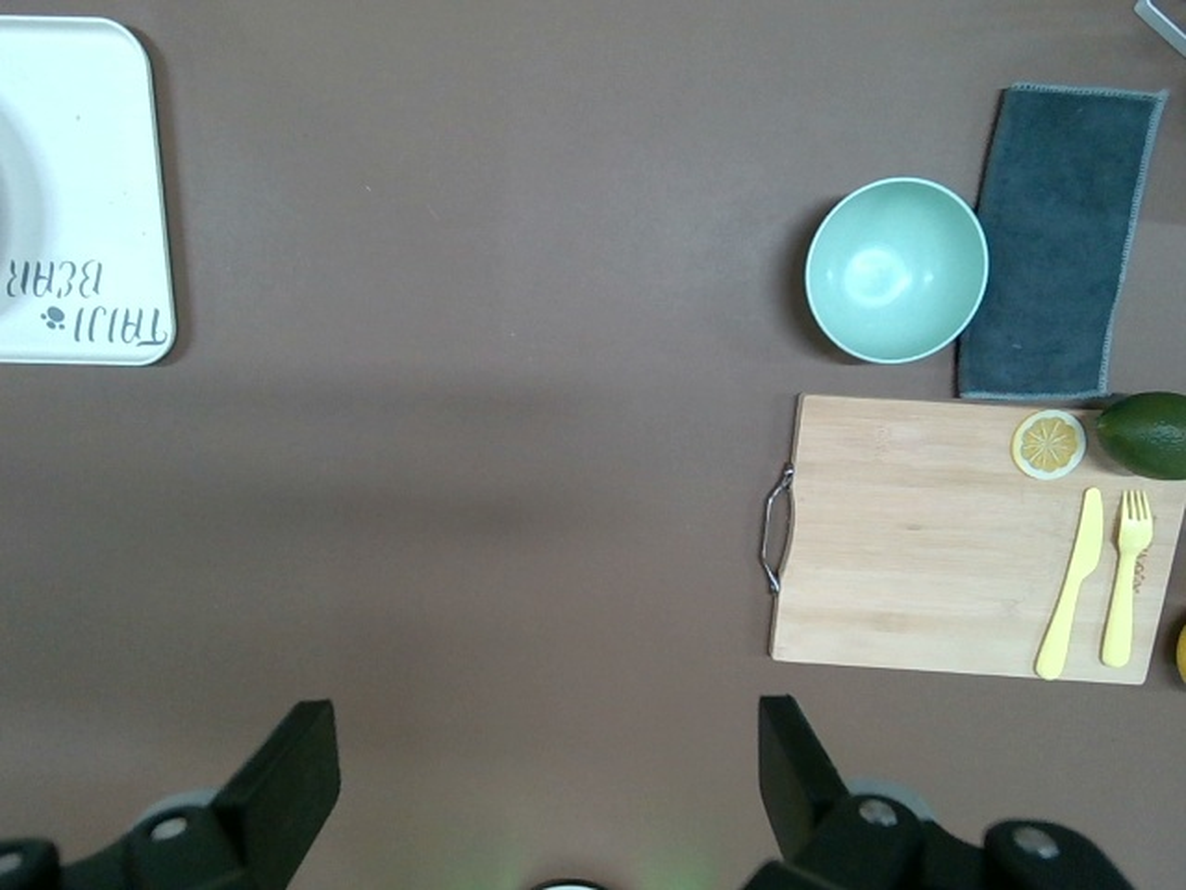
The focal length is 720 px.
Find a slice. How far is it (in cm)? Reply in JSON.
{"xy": [1047, 440], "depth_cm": 58.1}
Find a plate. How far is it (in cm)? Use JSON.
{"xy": [84, 241], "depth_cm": 58.2}
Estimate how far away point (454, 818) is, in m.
0.684
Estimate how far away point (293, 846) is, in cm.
12.7
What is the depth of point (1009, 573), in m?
0.607
